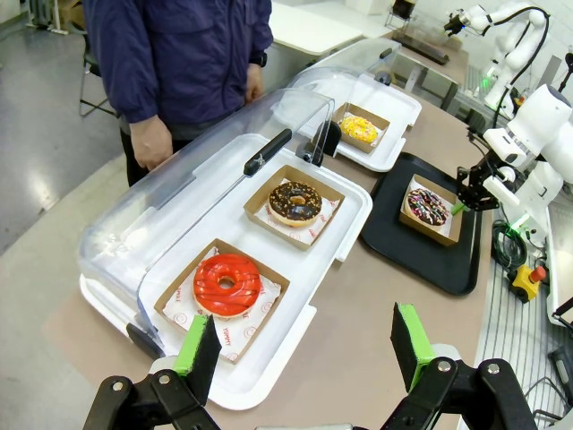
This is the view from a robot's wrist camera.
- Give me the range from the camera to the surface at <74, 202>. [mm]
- 1471 millimetres
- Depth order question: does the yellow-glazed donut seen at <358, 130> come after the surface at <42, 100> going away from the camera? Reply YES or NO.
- NO
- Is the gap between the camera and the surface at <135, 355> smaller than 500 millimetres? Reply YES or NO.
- YES
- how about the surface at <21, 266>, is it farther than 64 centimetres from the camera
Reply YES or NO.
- YES
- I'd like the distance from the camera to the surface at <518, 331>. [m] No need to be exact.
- 0.67 metres
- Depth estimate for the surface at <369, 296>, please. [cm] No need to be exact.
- 50 centimetres
